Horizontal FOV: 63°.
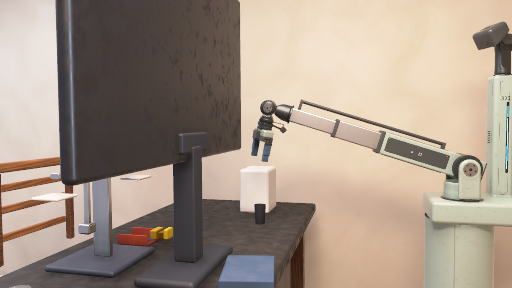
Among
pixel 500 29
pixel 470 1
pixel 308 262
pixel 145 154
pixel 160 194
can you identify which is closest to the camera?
pixel 145 154

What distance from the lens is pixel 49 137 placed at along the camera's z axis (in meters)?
2.85

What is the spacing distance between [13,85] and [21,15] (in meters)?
0.49

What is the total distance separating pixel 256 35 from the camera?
97.05 inches

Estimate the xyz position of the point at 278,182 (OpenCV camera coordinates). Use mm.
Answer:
(134, 230, 2476)

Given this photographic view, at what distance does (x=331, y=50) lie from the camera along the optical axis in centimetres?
236.3

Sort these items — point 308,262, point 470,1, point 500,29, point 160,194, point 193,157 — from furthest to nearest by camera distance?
point 160,194
point 308,262
point 470,1
point 500,29
point 193,157

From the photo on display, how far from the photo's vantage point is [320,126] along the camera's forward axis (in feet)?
5.77

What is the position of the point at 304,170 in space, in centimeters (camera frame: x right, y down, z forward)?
(28.5, 15.6, 243.4)

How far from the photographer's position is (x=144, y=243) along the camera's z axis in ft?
4.95

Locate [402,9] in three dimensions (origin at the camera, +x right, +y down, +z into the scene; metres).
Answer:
(0.798, -0.733, 2.260)

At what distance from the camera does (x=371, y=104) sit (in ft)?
7.62

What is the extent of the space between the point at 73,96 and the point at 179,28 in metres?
0.50

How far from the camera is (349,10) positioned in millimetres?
2328

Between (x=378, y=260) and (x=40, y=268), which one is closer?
(x=40, y=268)

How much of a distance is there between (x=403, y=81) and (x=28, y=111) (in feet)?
8.11

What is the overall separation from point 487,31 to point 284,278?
168.9 centimetres

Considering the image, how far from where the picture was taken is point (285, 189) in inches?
97.14

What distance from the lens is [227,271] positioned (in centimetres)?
118.2

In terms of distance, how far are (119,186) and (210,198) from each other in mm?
640

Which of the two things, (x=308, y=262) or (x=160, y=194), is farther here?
(x=160, y=194)

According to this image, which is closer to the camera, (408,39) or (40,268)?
(40,268)

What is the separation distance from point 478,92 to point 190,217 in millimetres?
1740
